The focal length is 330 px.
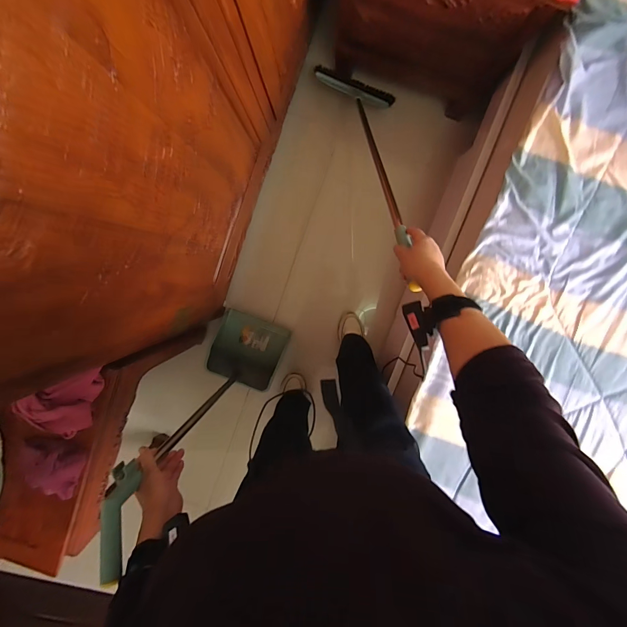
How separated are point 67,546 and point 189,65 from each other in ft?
3.478

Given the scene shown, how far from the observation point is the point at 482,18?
0.768m

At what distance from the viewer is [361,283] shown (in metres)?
1.834

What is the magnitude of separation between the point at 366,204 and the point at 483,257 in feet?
3.068

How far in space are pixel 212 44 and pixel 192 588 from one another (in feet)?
2.713

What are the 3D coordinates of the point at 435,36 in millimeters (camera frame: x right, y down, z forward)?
(324, -734, 879)

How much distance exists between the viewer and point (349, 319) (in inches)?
47.52

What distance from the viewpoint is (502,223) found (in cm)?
76.1

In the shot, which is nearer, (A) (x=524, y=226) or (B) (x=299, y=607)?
(B) (x=299, y=607)

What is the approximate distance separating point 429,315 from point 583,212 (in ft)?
1.865

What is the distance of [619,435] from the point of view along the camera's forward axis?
809 millimetres

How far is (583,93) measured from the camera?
2.330 feet

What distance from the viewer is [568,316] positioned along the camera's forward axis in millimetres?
782

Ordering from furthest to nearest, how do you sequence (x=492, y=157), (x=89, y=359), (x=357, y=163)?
1. (x=357, y=163)
2. (x=492, y=157)
3. (x=89, y=359)

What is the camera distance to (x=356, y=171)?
5.030 ft

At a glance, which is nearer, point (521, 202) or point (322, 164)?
point (521, 202)

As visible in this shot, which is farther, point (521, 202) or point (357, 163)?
point (357, 163)

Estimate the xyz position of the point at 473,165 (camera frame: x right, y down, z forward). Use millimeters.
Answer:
(452, -417, 938)

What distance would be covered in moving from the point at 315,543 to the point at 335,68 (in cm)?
129.6

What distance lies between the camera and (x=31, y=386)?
467mm

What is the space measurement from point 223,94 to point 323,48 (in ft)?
1.974

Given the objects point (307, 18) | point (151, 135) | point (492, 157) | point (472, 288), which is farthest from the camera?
point (307, 18)

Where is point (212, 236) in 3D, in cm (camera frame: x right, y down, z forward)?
(-27.3, -20.8, 89.9)
